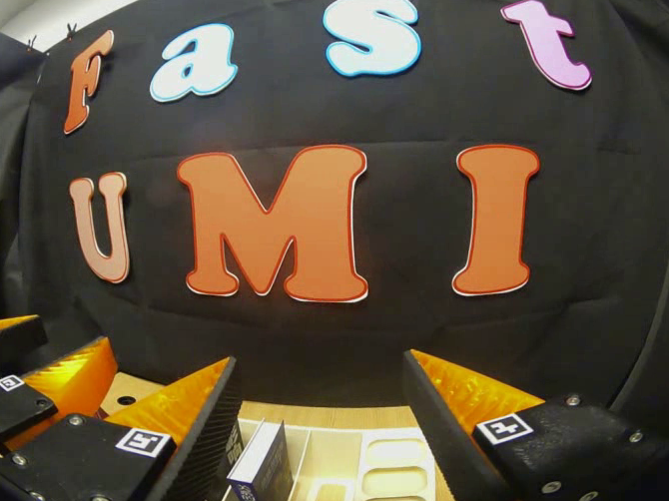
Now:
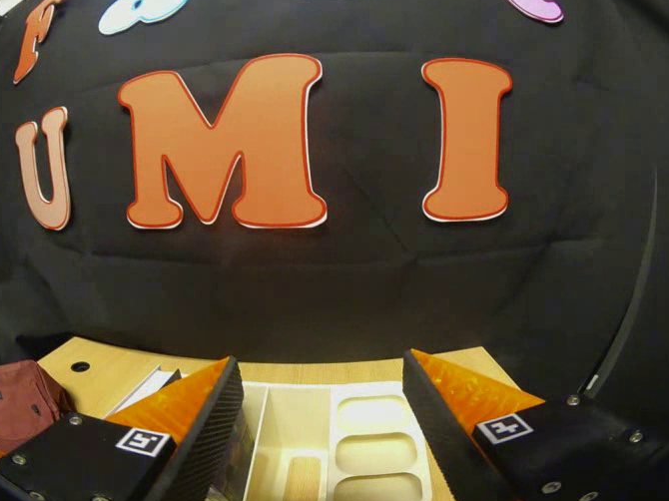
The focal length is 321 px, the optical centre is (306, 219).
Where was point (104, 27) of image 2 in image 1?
[155, 92]
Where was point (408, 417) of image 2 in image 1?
[425, 454]
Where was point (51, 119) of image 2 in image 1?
[109, 182]
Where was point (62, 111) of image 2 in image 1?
[120, 177]
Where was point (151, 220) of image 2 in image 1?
[209, 287]
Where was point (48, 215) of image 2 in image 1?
[105, 268]
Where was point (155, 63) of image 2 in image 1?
[209, 140]
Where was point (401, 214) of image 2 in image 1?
[433, 289]
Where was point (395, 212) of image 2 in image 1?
[428, 288]
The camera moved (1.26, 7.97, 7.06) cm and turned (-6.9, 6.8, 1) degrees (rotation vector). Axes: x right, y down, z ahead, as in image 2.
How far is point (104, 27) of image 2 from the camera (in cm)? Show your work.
Same point in image 1: (155, 92)
Lens distortion: too large to triangulate
Estimated depth ~ 45.9 cm
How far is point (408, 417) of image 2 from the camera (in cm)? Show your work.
Same point in image 1: (425, 454)
Lens distortion: too large to triangulate
Estimated depth ~ 27.3 cm
